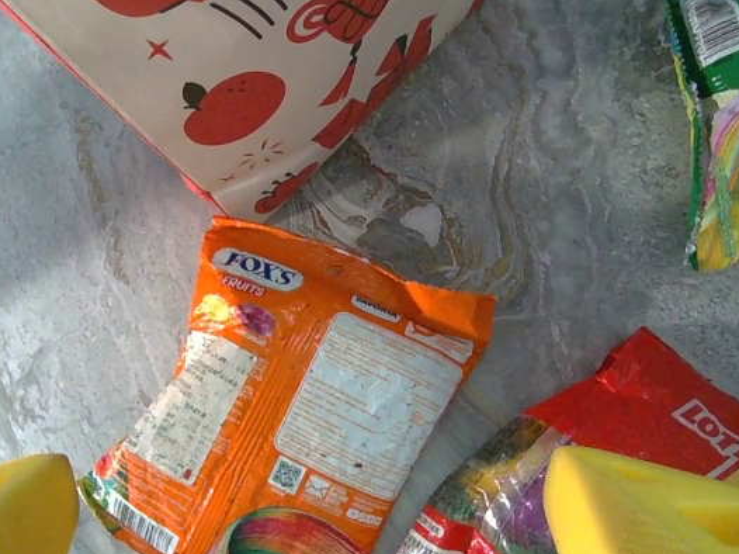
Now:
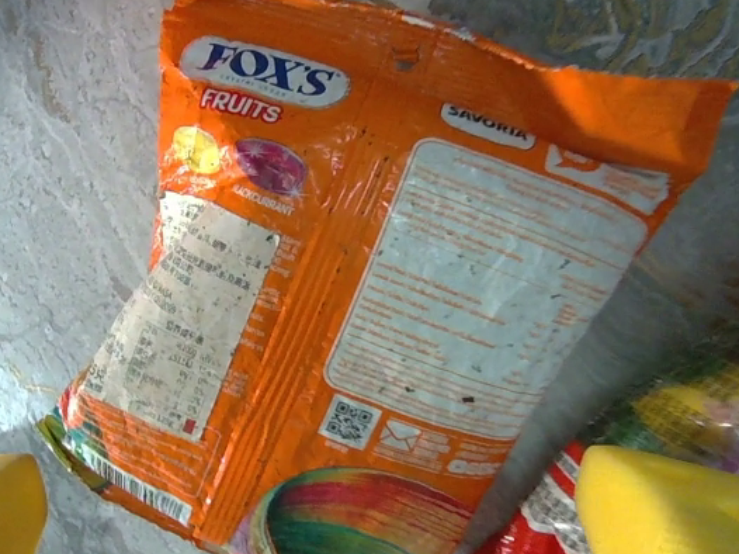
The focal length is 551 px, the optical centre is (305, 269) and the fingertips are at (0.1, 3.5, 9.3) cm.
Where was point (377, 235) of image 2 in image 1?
[310, 361]
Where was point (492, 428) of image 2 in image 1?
[374, 487]
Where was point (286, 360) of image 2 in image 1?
[252, 431]
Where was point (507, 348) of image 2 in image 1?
[382, 434]
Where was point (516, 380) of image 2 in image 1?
[388, 456]
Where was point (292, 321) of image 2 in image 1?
[259, 407]
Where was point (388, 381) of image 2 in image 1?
[311, 449]
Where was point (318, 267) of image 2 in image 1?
[276, 376]
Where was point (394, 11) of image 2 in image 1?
[330, 245]
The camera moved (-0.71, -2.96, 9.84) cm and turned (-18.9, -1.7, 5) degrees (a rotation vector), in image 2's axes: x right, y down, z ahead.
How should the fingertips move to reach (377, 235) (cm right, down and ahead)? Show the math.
Match in image 1: (310, 361)
Lens distortion: small
Corrected for the turn = (310, 361) rotated by (18.9, 1.7, -5) degrees = (326, 176)
Parallax in y = 176 - 235 = -59 px
Pixels from centre = 176 - 269 = -93 px
Depth = (focal length * move down - pixels from centre * move ahead) / parallax = (551 * (-2.96) - (-93) * 9.84) / (-59) = (-1630.96 - (-915.12)) / (-59) = -715.84 / (-59) = 12.1 cm
Right of the camera = (x - centre x) * depth / focal length = (377 - 305) * 12.1 / 551 = 1.6 cm
Down from the camera = (y - centre y) * depth / focal length = (235 - 269) * 12.1 / 551 = -0.7 cm
From the fingertips = (right, down, depth) - fingertips = (1.6, -0.7, 12.1) - (0.1, 3.5, 9.3) = (1.5, -4.2, 2.8) cm
If I closed now, would that point be between the fingertips? no
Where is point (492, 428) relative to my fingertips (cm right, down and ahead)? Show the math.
Match in image 1: (374, 487)
Lens distortion: small
Corrected for the turn = (374, 487) rotated by (18.9, 1.7, -5) degrees = (395, 289)
Parallax in y = 289 - 428 = -139 px
Pixels from centre = 289 - 269 = 20 px
Depth = (focal length * move down - pixels from centre * move ahead) / parallax = (551 * (-2.96) - 20 * 9.84) / (-139) = (-1630.96 - 196.8) / (-139) = -1827.76 / (-139) = 13.1 cm
Right of the camera = (x - centre x) * depth / focal length = (492 - 305) * 13.1 / 551 = 4.4 cm
Down from the camera = (y - centre y) * depth / focal length = (428 - 269) * 13.1 / 551 = 3.8 cm
From the fingertips = (right, down, depth) - fingertips = (4.4, 3.8, 13.1) - (0.1, 3.5, 9.3) = (4.3, 0.3, 3.8) cm
If I closed now, would that point be between the fingertips? no
